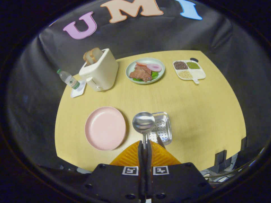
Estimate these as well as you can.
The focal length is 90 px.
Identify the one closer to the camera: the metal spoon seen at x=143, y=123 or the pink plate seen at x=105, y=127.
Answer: The metal spoon.
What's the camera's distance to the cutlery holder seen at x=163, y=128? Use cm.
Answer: 29.9 centimeters.
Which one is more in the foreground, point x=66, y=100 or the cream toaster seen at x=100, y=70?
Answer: The cream toaster seen at x=100, y=70.
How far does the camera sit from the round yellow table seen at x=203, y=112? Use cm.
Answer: 29.4 centimeters.
